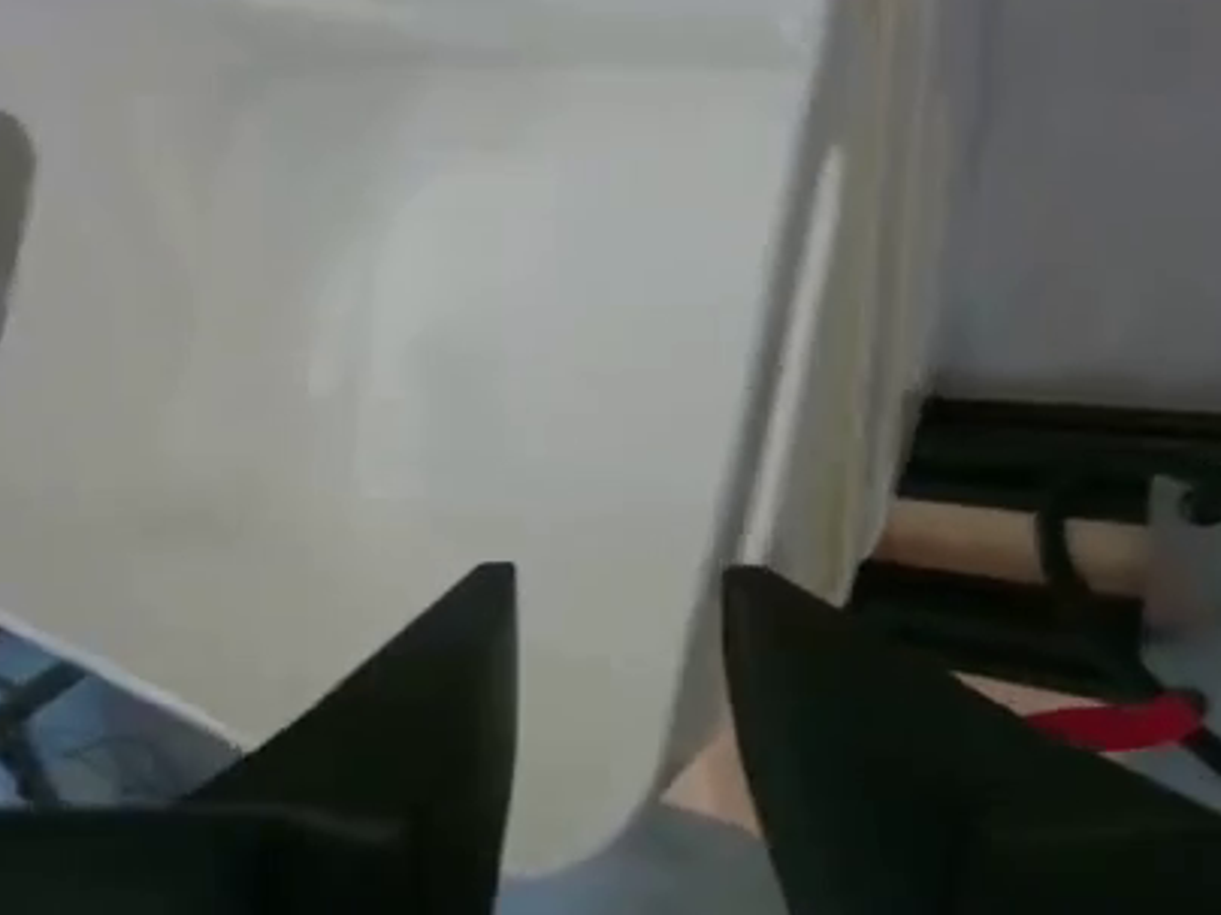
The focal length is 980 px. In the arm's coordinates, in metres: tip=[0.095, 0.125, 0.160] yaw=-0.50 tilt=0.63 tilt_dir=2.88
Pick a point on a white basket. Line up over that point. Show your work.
White basket: pixel (340, 318)
Going straight down, the gripper lands at: (991, 239)
Gap right in the image ≈ -0.164 m
Gap up in the image ≈ -0.038 m
Image right, in the arm's axes = (cos(yaw), sin(yaw)) = (cos(-0.50), sin(-0.50)) = (0.878, -0.479)
Image up, in the arm's axes = (-sin(yaw), cos(yaw)) = (0.479, 0.878)
Move = gap right × image right + gap up × image up = -0.164 × (0.878, -0.479) + (-0.038) × (0.479, 0.878) = (-0.162, 0.045) m
Goal = tip + move = (0.095, 0.125) + (-0.162, 0.045) = (-0.067, 0.170) m
Length of the move = √((-0.162)² + 0.045²) = 0.168 m
Lined up already (within 0.02 m)? 0.168 ≥ 0.02, so no
